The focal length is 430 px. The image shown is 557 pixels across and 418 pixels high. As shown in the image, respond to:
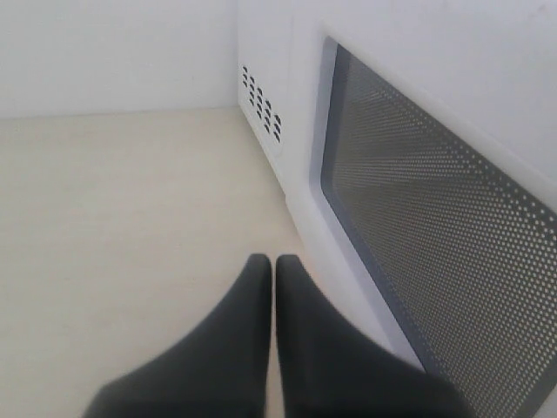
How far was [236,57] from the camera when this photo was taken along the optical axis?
0.61 meters

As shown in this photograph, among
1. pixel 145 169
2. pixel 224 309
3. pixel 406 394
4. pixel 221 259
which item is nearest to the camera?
pixel 406 394

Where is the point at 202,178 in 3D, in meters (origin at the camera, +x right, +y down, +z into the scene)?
(-0.085, -0.012, 0.488)

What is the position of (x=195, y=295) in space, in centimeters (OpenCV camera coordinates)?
(-6.6, 8.5, 34.5)

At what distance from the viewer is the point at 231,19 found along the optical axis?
57.7cm

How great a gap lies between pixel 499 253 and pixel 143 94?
1.761ft

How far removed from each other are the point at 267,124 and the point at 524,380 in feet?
1.20

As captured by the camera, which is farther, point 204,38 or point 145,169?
point 204,38

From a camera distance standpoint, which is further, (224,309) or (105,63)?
(105,63)

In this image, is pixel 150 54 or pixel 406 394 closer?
pixel 406 394

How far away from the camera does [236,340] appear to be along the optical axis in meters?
0.07

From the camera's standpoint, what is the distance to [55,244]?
389 millimetres

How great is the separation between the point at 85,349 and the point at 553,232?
0.29m

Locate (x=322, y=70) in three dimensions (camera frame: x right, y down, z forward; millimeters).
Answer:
(35, -91, 326)

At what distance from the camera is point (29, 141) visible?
541 millimetres

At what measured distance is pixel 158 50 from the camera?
576 millimetres

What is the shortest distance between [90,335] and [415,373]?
0.30 metres

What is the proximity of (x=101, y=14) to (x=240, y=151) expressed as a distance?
9.42 inches

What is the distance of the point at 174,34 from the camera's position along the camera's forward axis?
1.868 ft

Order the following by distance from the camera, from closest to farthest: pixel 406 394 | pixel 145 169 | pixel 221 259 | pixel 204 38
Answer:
pixel 406 394, pixel 221 259, pixel 145 169, pixel 204 38

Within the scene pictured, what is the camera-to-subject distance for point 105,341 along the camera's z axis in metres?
0.31

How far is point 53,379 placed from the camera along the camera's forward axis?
28.2 centimetres

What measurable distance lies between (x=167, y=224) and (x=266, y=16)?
9.08 inches
